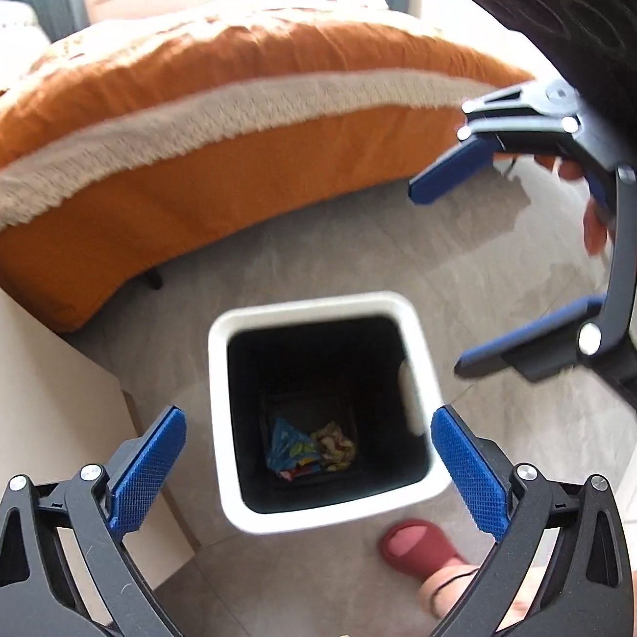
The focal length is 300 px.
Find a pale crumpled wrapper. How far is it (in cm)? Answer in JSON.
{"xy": [334, 440], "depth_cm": 46.5}
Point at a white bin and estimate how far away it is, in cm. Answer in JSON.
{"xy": [420, 343], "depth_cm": 28.3}
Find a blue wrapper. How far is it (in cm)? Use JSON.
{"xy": [288, 441], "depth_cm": 44.3}
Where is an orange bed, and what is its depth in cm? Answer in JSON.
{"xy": [168, 147], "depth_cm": 32.0}
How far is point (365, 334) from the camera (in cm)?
35.0
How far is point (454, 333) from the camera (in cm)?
62.0
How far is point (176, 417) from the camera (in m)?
0.101
